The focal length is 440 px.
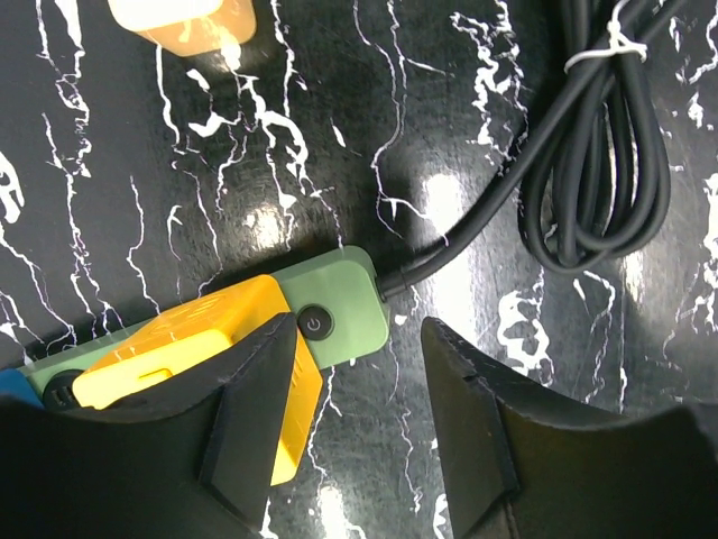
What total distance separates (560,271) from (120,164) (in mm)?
219

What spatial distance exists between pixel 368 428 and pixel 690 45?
0.783 feet

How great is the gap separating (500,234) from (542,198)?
25 mm

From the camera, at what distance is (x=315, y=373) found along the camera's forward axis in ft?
0.66

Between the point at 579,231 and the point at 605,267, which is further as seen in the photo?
the point at 605,267

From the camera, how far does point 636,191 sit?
182mm

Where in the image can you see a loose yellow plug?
(185, 17)

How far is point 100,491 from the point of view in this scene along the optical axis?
0.05 meters

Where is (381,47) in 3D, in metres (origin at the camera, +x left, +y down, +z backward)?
(-0.010, -0.101, -0.194)

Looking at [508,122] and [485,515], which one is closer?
[485,515]

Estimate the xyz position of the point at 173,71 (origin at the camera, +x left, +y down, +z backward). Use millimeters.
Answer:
(86, -93, -200)

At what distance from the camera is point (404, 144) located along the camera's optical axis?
8.04 inches

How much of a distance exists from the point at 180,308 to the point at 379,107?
0.423 feet

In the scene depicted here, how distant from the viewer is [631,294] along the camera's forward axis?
0.717 ft

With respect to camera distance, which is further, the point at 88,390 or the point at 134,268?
the point at 134,268

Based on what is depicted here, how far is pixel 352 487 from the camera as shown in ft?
0.83

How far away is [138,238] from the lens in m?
0.22

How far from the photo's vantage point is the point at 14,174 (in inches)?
8.44
